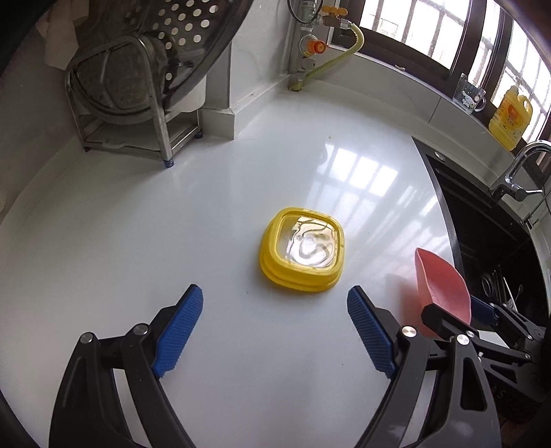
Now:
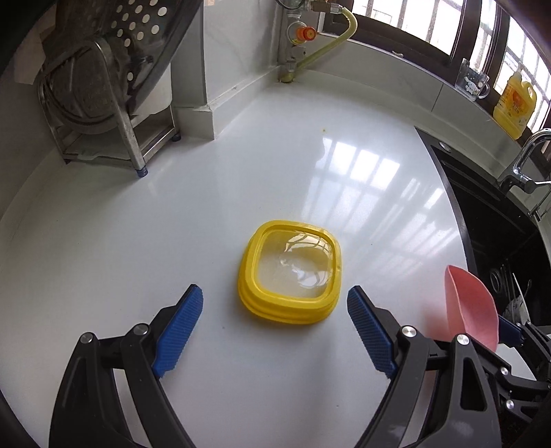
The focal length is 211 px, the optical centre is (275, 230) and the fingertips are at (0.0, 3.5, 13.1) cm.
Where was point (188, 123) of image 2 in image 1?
[211, 123]
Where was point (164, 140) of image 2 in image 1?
[189, 136]
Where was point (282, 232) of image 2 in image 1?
[297, 217]
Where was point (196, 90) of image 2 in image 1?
[219, 94]
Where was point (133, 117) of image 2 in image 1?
[167, 113]
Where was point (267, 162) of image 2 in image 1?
[280, 162]
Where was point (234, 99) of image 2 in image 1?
[251, 104]
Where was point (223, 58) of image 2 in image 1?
[243, 65]
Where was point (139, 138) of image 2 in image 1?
[169, 132]
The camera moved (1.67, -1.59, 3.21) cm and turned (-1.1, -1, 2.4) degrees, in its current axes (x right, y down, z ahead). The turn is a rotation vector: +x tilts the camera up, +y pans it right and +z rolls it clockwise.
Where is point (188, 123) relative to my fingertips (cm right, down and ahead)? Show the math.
Same point in image 1: (211, 123)
Lens distortion: too large to triangulate
Depth ≈ 22.0 cm
Right of the camera ≈ -10.7 cm
Down from the camera ≈ -13.2 cm
Offset = (right, down, depth) - fingertips = (-10.7, -13.2, 22.0) - (0.0, 3.5, 13.1) = (-10.7, -16.7, 8.9) cm
Between the fingers? no
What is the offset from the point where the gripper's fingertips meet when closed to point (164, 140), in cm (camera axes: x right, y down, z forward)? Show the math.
Same point in image 1: (189, 136)
Lens distortion: too large to triangulate
Depth ≈ 20.5 cm
Right of the camera ≈ -13.0 cm
Down from the camera ≈ -10.5 cm
Offset = (right, down, depth) - fingertips = (-13.0, -10.5, 20.5) - (0.0, 3.5, 13.1) = (-13.0, -14.0, 7.4) cm
Between the fingers? no
